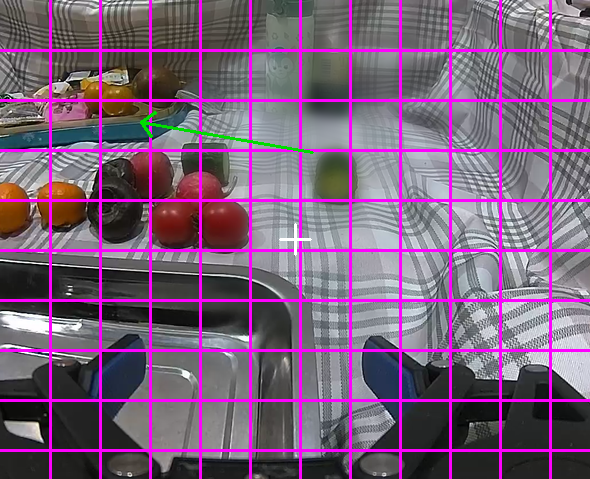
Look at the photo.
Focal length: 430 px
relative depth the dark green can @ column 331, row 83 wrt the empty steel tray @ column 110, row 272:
31.0 centimetres
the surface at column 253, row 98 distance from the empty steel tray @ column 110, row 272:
44.7 centimetres
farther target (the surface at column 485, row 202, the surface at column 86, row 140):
the surface at column 86, row 140
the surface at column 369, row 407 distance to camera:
19.2 centimetres
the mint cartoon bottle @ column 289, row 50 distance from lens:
51.4 centimetres
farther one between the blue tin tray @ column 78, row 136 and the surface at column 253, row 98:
the surface at column 253, row 98
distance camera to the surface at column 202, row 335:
24.4 centimetres
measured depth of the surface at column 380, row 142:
47.2 centimetres
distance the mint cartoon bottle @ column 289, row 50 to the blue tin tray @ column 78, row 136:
28.4 centimetres
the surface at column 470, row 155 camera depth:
46.1 centimetres
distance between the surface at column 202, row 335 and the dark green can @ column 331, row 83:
42.0 centimetres
